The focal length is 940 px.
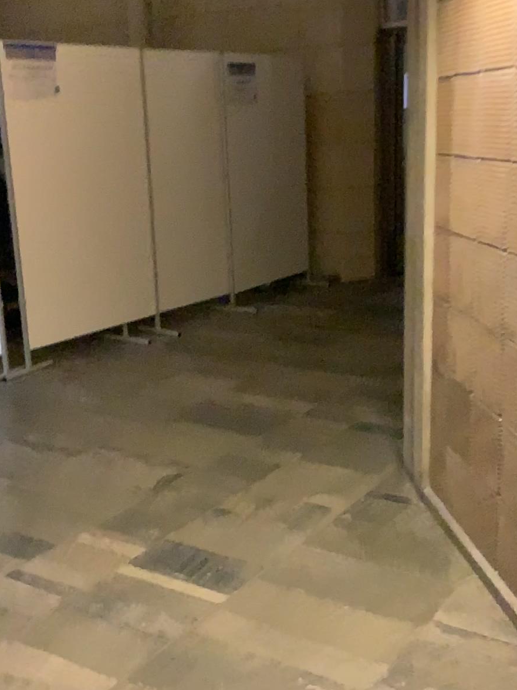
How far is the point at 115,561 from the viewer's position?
317 centimetres

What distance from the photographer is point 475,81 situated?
290 centimetres

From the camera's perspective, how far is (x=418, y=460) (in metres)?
3.69

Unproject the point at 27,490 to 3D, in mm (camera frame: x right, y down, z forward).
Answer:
(-937, 591, 3777)

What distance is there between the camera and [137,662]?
8.47 feet

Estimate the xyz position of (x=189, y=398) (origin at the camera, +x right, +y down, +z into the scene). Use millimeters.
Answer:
(-359, 280, 4899)

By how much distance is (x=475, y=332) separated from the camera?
120 inches

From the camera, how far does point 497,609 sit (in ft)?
9.18

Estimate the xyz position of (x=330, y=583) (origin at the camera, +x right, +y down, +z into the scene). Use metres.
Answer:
(0.23, 0.76, 2.99)

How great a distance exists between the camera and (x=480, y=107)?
2.88 m

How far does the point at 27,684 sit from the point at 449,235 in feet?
6.42

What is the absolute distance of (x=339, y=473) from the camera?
3.88 meters

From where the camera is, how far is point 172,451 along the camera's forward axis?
4178 mm
